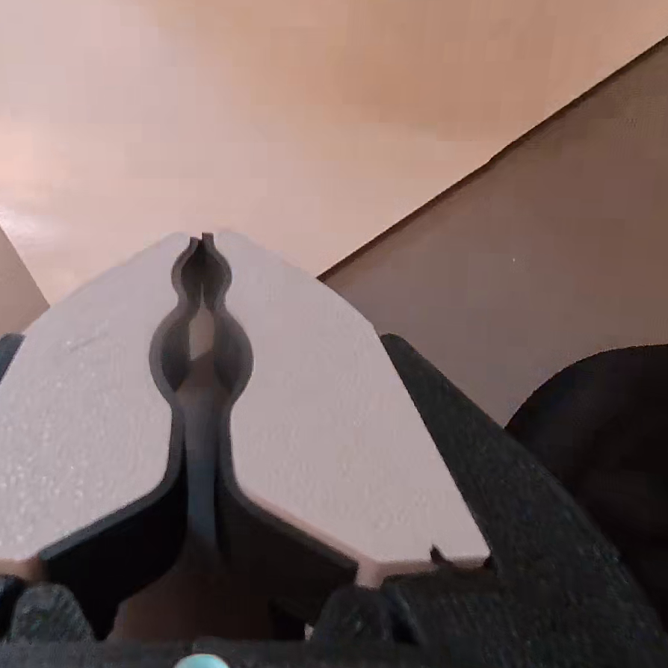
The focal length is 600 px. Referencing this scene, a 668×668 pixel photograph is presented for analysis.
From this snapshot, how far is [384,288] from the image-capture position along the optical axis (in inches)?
5.89

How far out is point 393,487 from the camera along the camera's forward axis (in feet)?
0.25

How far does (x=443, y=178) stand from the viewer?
153 mm

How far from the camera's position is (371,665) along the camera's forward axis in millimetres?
56

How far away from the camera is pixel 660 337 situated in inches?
6.20

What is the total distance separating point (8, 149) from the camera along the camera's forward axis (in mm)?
138

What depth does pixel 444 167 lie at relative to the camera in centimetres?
15.4

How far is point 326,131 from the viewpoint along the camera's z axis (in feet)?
0.49
